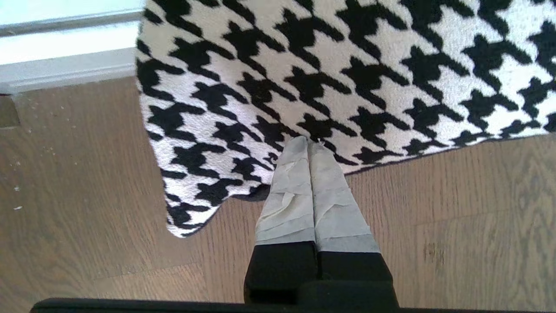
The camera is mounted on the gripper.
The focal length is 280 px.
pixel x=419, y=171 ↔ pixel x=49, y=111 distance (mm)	415
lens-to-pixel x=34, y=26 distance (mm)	218
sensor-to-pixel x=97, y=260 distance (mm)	327
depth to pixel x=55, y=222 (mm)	311
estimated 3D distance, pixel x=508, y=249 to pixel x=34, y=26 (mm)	600
